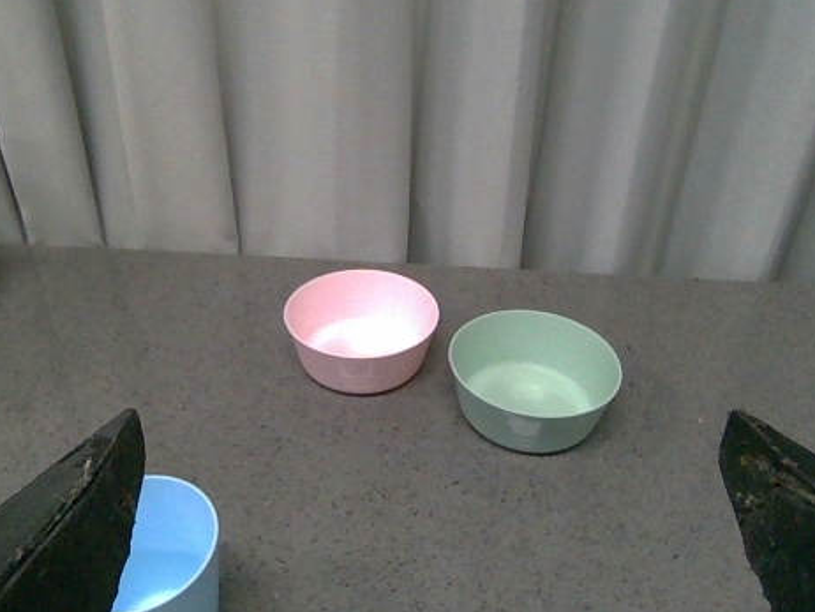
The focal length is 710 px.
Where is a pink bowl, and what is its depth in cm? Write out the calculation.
Position in the image: (362, 325)
Opposite edges: (290, 332), (433, 332)
Size in pixels = 433 - 290 = 143 px
True size ≈ 11.2 cm
Depth = focal length · true size / size in pixels = 710 · 11.2 / 143 = 55.6 cm
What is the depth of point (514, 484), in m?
0.45
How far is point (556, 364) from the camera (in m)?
0.53
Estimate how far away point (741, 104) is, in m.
0.62
